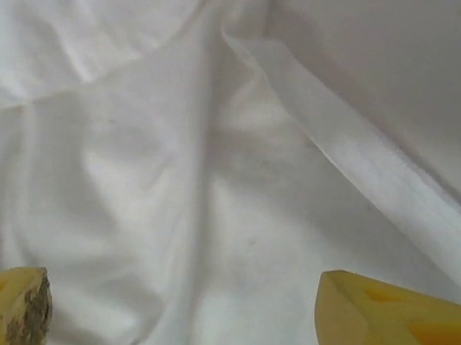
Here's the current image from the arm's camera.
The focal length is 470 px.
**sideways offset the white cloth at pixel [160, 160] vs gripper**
0.9 centimeters to the left

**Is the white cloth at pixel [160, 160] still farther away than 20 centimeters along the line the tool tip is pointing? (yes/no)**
no

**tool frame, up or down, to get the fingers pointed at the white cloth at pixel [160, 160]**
down

